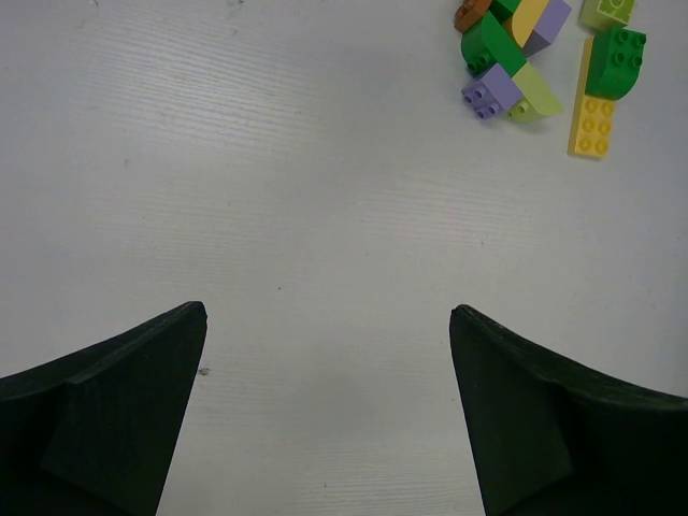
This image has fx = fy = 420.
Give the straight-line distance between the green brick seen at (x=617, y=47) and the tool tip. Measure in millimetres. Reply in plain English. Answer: The straight-line distance between the gripper tips and the green brick seen at (x=617, y=47) is 341mm.
